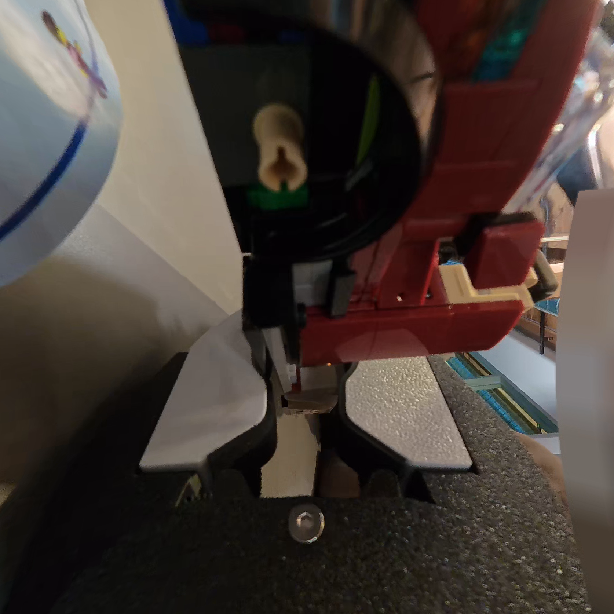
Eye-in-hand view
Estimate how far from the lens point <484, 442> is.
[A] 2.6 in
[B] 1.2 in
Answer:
A
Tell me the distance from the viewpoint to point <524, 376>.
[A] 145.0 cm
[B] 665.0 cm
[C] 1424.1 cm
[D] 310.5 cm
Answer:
D
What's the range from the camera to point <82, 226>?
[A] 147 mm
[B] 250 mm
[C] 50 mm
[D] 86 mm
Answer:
D
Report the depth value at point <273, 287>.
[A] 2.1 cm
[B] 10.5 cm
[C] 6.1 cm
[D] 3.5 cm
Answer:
C
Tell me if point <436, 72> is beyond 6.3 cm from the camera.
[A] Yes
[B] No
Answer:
B
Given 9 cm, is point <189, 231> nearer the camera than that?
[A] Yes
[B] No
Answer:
B
